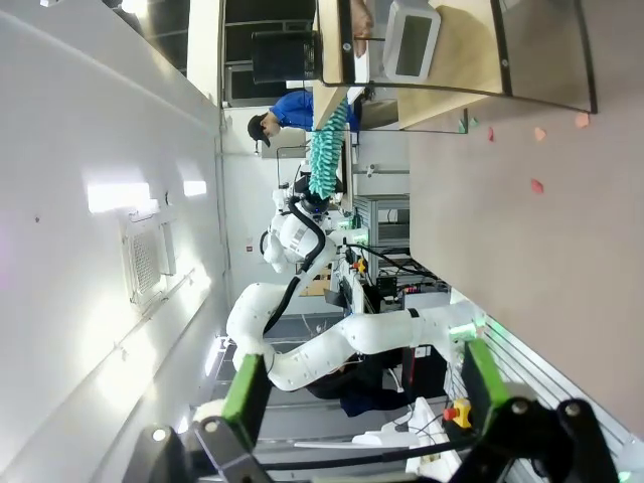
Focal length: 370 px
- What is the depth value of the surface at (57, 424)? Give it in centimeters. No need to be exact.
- 150 centimeters
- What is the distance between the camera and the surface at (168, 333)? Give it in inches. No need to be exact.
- 131 inches
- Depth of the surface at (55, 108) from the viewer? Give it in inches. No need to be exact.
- 65 inches
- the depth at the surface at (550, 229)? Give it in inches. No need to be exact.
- 19 inches
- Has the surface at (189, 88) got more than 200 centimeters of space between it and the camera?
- yes
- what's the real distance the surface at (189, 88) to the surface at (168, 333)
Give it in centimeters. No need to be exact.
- 303 centimeters
